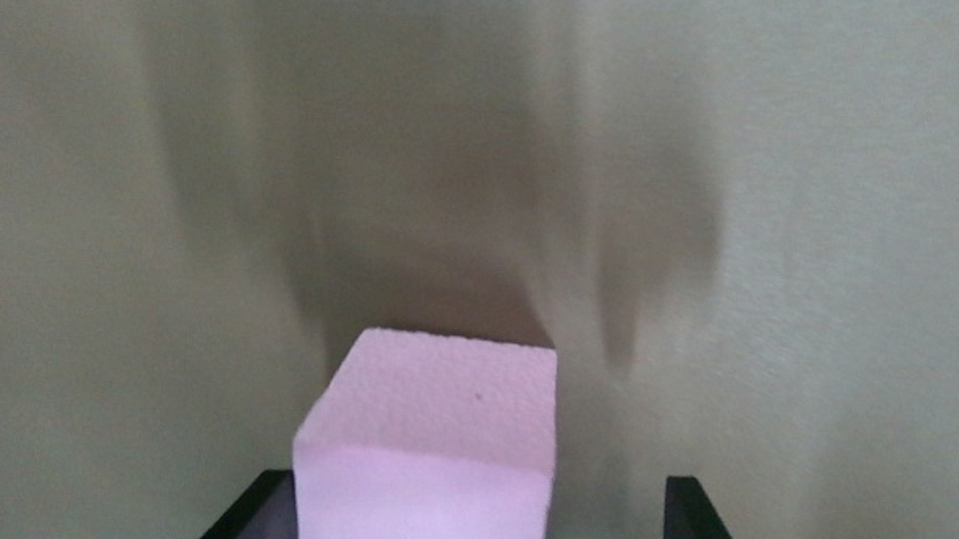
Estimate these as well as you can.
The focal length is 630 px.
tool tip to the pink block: 1.7in
